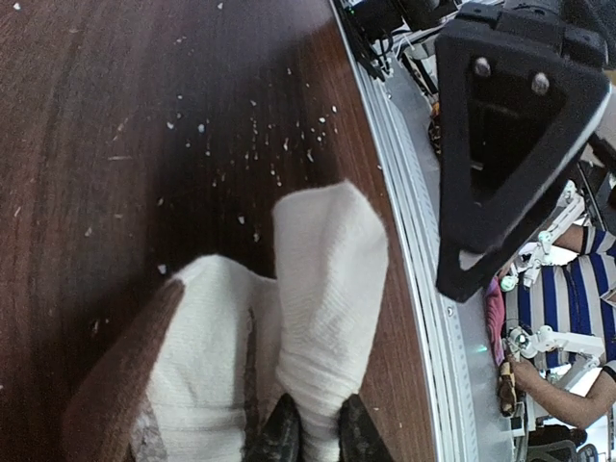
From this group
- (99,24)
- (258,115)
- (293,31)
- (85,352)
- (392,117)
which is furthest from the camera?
(392,117)

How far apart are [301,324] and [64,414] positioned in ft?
0.217

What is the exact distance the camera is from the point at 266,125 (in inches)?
6.16

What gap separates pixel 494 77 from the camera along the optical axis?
91mm

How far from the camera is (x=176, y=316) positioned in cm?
8.5

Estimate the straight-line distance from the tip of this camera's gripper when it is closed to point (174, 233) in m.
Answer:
0.072

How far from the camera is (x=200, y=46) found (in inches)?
5.18

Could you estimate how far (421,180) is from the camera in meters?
0.377

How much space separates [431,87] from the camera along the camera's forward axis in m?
0.840

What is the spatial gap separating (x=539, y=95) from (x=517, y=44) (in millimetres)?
20

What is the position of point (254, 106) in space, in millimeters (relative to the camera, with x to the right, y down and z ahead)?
(-31, -68, 153)

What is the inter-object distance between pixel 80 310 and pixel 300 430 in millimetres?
66

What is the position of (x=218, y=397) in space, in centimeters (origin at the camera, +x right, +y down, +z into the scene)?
(-2.9, 4.7, 8.7)

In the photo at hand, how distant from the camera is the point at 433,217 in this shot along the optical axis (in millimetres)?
369

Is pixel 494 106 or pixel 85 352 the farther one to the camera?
pixel 494 106

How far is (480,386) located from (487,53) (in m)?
0.399

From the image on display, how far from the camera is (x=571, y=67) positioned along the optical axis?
7.2cm

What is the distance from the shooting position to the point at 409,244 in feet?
0.910

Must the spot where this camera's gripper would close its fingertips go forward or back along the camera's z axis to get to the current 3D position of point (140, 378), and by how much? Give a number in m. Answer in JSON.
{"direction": "back", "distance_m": 0.025}

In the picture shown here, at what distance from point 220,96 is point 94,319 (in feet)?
0.358

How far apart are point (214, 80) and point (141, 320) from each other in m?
0.112

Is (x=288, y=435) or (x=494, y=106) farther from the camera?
(x=494, y=106)

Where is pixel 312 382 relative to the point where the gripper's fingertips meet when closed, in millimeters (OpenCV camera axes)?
(-2, -16, -13)

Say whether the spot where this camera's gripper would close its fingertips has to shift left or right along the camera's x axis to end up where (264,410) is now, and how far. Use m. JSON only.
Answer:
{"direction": "left", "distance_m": 0.018}

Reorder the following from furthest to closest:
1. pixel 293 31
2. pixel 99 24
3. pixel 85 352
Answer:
pixel 293 31
pixel 99 24
pixel 85 352

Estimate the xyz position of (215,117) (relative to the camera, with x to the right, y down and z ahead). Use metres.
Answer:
(-0.043, -0.053, 0.128)

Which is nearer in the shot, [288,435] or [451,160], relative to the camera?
[288,435]
